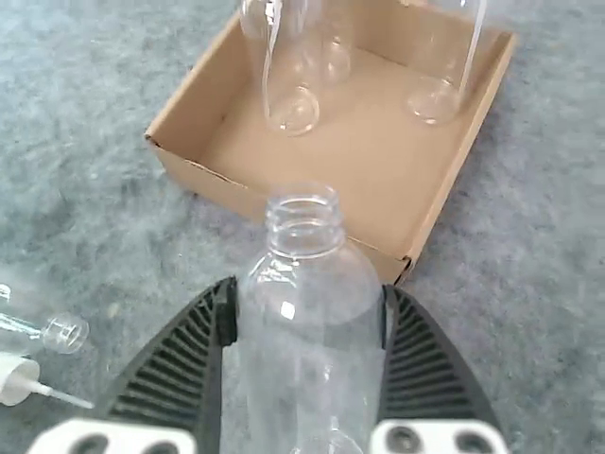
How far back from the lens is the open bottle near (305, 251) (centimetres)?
approximately 12.9 cm
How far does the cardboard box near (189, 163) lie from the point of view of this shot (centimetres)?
approximately 21.9 cm
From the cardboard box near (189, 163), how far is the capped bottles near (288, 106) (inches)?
approximately 4.2 in
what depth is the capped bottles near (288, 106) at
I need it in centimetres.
approximately 29.8 cm
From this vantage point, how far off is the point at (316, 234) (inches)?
approximately 5.1 in
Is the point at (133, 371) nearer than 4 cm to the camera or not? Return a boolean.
false
